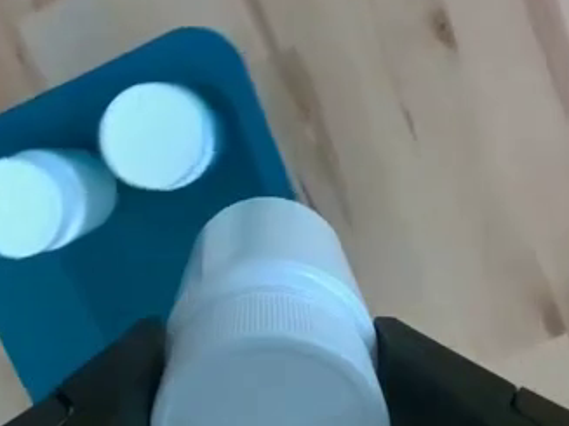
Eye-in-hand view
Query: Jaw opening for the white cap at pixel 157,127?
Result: 1.6 inches, roughly.
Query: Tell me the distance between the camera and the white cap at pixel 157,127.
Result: Somewhere near 7.5 inches.
